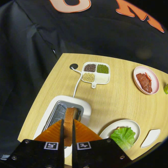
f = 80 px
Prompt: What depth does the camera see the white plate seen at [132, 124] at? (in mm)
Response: Approximately 282 mm.

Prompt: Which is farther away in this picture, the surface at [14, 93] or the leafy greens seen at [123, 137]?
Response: The surface at [14, 93] is further away.

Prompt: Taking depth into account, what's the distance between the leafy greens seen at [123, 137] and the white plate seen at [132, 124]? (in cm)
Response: About 8.0 cm apart.

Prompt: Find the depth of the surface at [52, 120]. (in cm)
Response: Around 20.5 cm.

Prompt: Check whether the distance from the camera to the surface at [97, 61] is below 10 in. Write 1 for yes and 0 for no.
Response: 0

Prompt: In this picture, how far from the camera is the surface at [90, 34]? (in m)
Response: Around 0.550 m.

